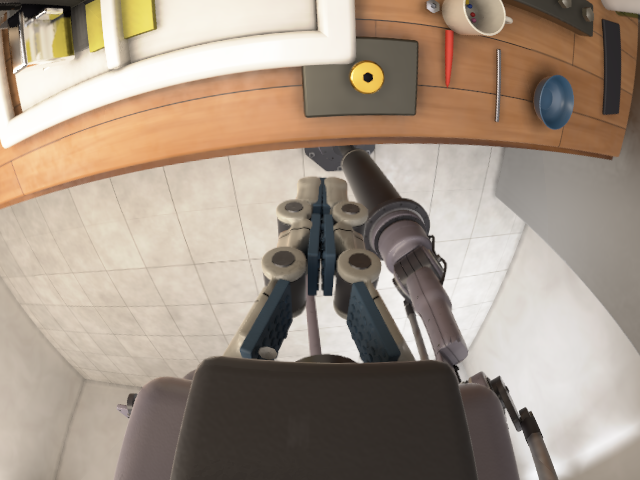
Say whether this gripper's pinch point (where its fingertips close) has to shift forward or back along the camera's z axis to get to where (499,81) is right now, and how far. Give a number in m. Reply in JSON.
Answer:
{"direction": "forward", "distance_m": 0.310}

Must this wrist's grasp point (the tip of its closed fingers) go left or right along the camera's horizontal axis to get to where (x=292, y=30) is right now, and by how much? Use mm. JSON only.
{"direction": "left", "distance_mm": 45}

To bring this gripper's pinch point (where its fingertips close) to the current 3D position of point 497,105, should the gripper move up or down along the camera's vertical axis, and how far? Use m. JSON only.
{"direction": "up", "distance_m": 0.266}

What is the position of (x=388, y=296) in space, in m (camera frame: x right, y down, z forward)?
(0.513, 0.423, 2.108)

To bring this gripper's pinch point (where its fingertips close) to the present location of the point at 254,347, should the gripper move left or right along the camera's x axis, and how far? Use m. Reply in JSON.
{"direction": "left", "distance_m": 0.018}

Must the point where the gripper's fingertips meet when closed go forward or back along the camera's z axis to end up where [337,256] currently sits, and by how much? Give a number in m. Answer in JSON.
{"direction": "back", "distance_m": 0.027}

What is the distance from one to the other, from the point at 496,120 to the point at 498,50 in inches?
5.97

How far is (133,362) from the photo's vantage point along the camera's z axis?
95.06 inches

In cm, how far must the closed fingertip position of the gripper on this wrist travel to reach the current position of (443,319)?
32.5

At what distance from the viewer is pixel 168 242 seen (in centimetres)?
165.3

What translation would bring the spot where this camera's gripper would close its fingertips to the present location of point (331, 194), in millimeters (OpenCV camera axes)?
(4, -7, -10)

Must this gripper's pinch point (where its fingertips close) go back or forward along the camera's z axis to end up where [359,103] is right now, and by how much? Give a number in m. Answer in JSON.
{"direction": "forward", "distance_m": 0.310}

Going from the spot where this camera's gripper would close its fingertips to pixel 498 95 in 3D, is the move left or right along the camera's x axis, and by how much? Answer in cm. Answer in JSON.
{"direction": "right", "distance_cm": 36.6}

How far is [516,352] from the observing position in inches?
76.91

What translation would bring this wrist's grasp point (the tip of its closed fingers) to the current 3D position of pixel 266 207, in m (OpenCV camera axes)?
(-0.299, -0.168, 1.453)

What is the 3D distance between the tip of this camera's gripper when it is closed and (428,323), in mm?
333

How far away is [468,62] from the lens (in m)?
0.44

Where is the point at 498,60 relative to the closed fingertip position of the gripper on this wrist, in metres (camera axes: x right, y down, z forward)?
(0.355, -0.344, 0.285)
